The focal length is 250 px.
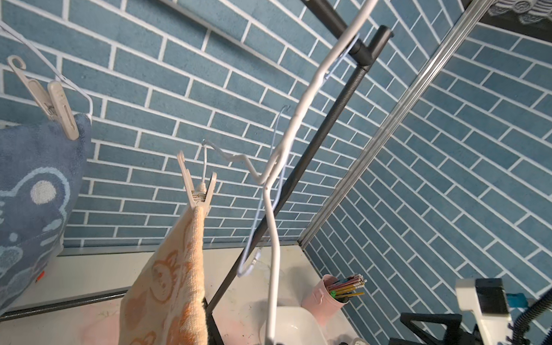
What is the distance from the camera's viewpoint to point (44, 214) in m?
0.271

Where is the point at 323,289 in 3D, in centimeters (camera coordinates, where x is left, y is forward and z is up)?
(-13.1, 67.7, -30.9)

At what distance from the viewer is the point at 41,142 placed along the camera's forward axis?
25.2 cm

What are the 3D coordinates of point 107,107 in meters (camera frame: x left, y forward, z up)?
(0.278, 0.423, 0.098)

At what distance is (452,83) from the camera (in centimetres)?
76.9

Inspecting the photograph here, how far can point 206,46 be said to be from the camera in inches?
18.37

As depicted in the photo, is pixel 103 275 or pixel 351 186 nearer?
pixel 103 275

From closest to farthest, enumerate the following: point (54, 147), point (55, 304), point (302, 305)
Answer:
point (54, 147)
point (55, 304)
point (302, 305)

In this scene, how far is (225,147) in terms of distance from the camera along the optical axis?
60.3 cm

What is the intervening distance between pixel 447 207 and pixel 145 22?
0.805 m

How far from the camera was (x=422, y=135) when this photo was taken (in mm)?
803

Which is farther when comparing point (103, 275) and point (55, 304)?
point (103, 275)

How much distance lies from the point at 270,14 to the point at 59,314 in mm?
630

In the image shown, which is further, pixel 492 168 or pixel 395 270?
pixel 395 270

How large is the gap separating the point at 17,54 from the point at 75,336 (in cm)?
41.7

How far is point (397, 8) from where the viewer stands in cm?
62.2

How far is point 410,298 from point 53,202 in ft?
2.826

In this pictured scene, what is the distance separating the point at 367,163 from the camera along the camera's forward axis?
90.2 centimetres

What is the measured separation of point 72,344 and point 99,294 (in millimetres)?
95

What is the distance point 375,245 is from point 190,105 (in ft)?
2.289

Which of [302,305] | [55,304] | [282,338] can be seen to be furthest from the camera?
[302,305]

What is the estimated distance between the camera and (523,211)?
23.79 inches

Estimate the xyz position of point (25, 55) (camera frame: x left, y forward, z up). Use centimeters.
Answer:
(33.8, 35.1, 14.7)
